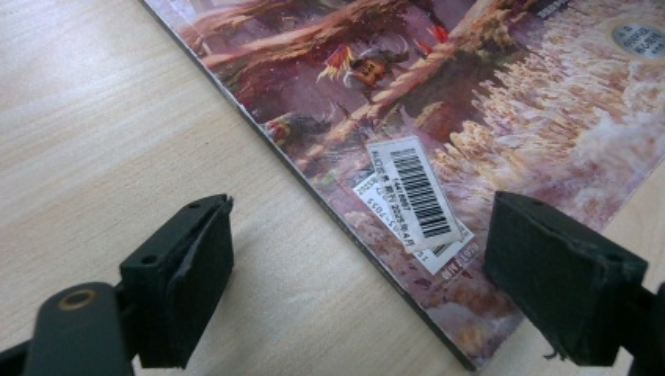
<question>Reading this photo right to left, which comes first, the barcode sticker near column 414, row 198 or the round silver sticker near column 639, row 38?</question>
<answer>the round silver sticker</answer>
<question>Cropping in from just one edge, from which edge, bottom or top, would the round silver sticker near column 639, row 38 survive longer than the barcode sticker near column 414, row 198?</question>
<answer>bottom</answer>
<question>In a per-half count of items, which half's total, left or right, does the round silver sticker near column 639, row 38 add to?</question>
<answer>right</answer>
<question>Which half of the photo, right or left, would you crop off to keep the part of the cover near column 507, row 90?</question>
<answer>left</answer>
